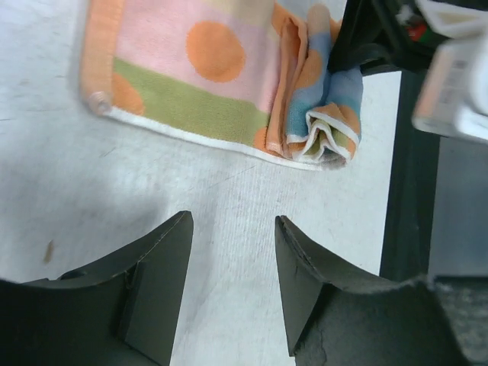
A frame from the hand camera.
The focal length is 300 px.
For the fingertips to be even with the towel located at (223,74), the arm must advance 13.1 centimetres.
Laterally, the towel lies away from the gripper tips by 1.2 centimetres left.
